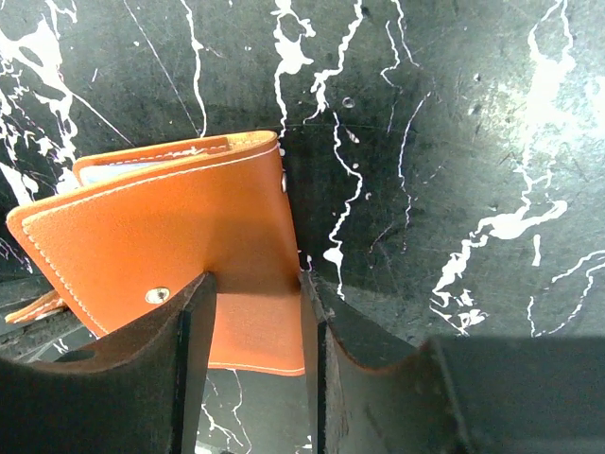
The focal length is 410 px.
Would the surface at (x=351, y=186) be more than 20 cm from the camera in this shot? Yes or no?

no

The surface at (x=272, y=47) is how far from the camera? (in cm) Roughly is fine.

11 cm

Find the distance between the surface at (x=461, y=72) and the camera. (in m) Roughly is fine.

0.11 m

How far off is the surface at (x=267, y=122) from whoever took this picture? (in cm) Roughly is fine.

13 cm

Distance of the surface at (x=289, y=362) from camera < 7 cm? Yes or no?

no

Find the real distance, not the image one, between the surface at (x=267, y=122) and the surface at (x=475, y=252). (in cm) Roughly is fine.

8 cm

